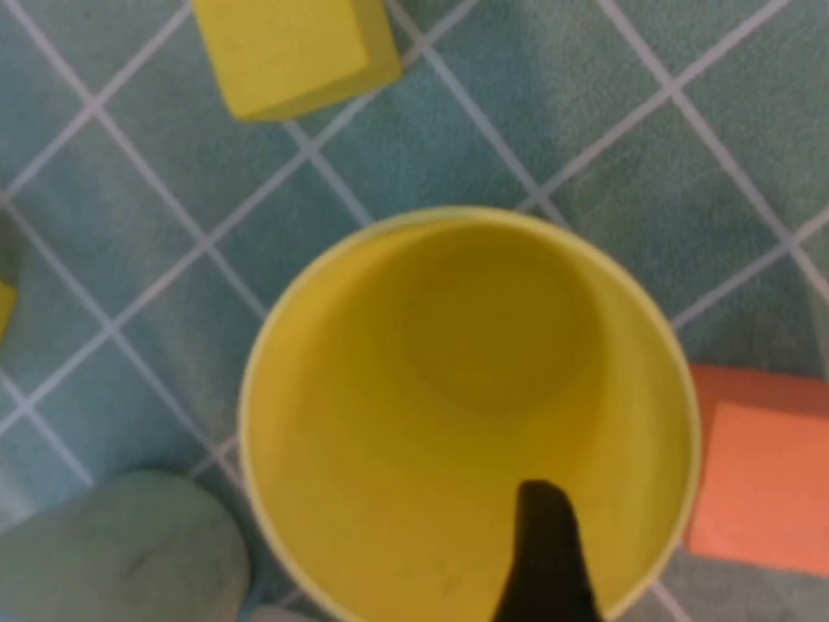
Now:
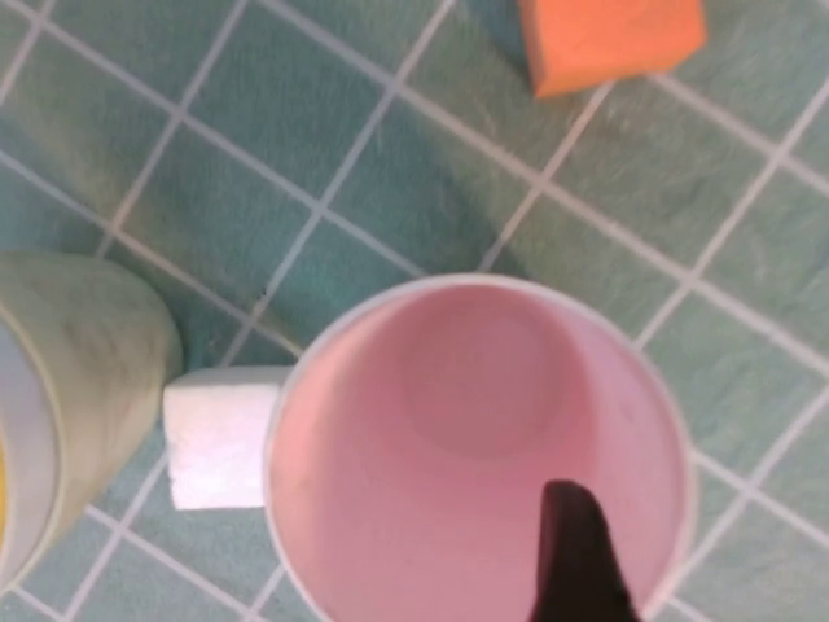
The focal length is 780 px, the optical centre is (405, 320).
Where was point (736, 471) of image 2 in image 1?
out of view
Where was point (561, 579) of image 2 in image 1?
on the gripper
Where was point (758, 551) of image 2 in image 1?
out of view
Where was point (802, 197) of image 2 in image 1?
out of view
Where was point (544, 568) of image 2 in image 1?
on the gripper
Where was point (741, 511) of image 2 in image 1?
out of view
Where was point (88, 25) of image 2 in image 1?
[255, 260]
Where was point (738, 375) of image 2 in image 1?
out of view
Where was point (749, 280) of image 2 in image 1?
out of view
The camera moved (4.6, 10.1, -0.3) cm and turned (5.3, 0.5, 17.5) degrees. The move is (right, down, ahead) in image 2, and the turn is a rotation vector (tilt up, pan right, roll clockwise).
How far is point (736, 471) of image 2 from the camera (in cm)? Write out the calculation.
Same point in image 1: out of view, so can't triangulate
Depth by eye ≈ 25.0 cm
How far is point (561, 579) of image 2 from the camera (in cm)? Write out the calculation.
Same point in image 1: it moves with the camera, so can't triangulate
Depth by eye ≈ 8.5 cm
